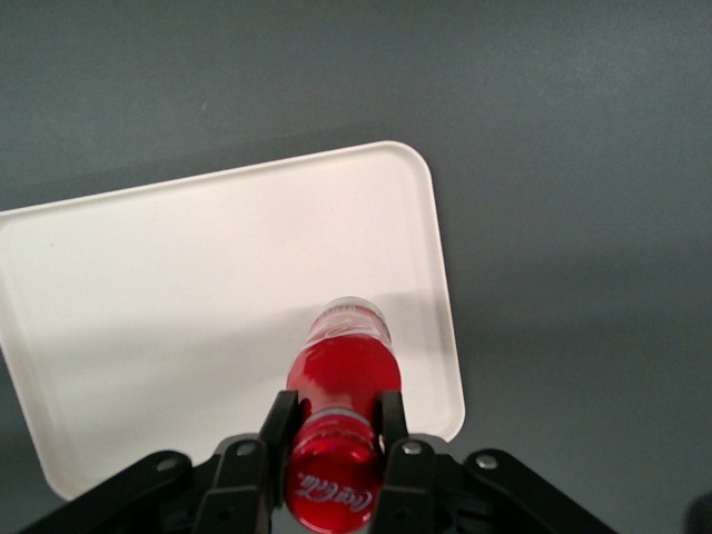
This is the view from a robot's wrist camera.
**I need to know which is nearer the camera, the small red plastic coke bottle at [339, 383] or the tray at [167, 288].**
the small red plastic coke bottle

**I need to know which is nearer the camera, the spot at [401, 399] or the spot at [417, 249].**
the spot at [401, 399]

**For this image, determine the depth of the spot at [591, 109]. Spell it out.**
three hundred forty millimetres

**Please tell me the depth of the spot at [547, 138] as seen from the camera. Spell it out.**
three hundred forty-four millimetres

**What's the depth to the spot at [366, 112]? Spell it out.**
three hundred thirty-eight millimetres

